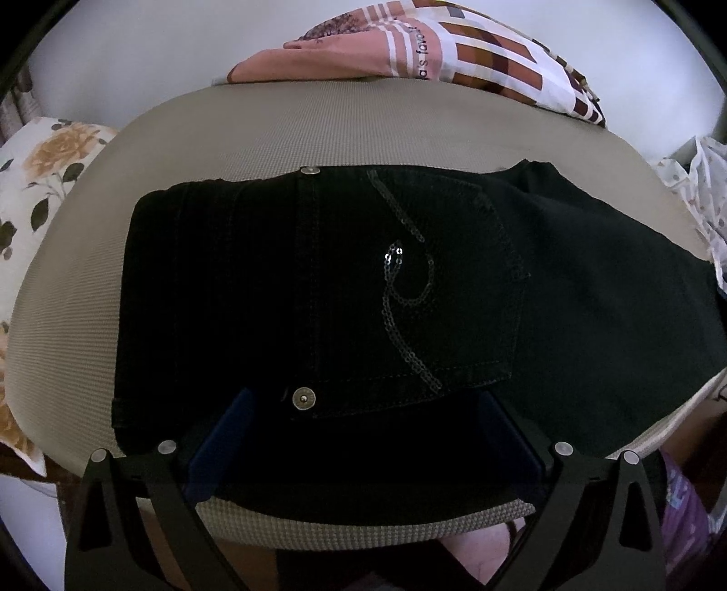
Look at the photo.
Q1. I need to know if the beige cushion at x=282, y=132 is closer than 100 millimetres to the camera.
A1. No.

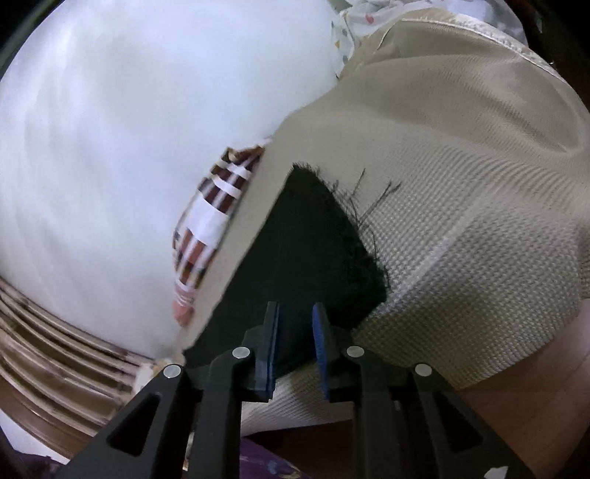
Q2. I need to know if the spot at pixel x=177, y=192 is closer than 1100 millimetres to the camera.
A2. Yes.

